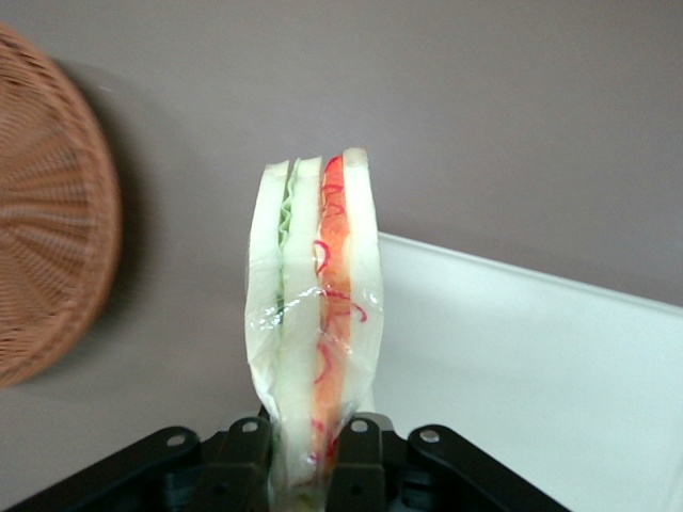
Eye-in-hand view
From the camera, the point at (450, 411) is more distant than the point at (260, 219) by 20.6cm.
From the lens, the point at (130, 219) is about 35.5cm away.
In camera coordinates, the point at (493, 148) has a depth of 34.4cm.
The depth of the point at (140, 105) is 34.4cm.
In this image, the depth of the point at (159, 85) is roughly 34.2cm.
Relative to the camera, the point at (151, 422) sits at a depth of 37.9cm.
The point at (159, 85) and the point at (130, 219) are 11.5cm apart.
